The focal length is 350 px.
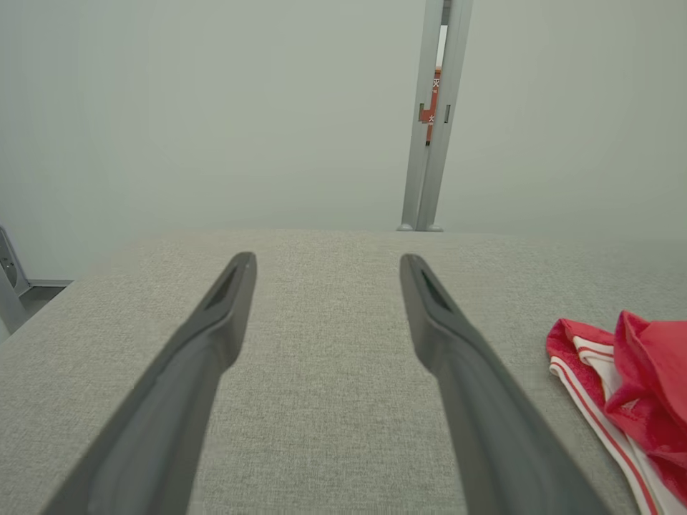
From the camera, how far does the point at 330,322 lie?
305mm

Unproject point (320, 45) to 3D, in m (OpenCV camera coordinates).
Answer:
(-0.041, -0.393, 0.628)

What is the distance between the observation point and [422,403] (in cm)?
24.2

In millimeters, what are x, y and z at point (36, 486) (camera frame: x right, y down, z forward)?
(-176, 133, 183)

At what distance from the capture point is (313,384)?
251 millimetres

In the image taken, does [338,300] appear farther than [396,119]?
No

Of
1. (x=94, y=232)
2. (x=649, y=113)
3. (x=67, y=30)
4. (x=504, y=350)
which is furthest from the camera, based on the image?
(x=94, y=232)

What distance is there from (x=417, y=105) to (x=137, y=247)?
0.565 metres

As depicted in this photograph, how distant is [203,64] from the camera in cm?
63.2

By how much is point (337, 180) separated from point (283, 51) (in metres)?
0.271

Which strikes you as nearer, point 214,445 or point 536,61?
point 214,445

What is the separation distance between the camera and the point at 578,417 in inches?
9.38

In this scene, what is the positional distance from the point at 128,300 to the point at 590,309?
0.441m

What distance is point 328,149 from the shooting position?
72.4 cm

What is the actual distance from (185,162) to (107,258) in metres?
0.368

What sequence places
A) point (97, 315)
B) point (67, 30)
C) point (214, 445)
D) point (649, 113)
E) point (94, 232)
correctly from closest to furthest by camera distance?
point (214, 445)
point (97, 315)
point (67, 30)
point (649, 113)
point (94, 232)

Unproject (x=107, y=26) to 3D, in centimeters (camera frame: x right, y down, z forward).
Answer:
(-43.6, -42.9, 58.7)

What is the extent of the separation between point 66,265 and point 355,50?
33.80 inches

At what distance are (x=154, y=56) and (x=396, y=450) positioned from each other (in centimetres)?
75.1

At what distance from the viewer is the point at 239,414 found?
0.230 m

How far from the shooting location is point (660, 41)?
0.647 metres

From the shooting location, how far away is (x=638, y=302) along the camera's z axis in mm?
347

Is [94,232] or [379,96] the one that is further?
[94,232]
